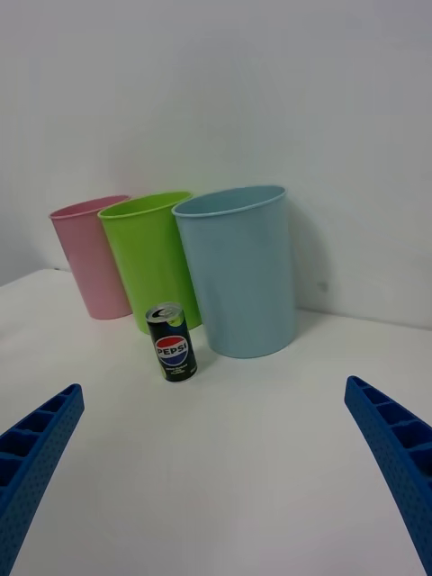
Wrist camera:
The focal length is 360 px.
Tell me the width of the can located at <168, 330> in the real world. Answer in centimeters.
4.7 cm.
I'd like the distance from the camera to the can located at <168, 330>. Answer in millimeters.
467 mm.
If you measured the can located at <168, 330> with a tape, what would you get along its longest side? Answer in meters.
0.112 m.
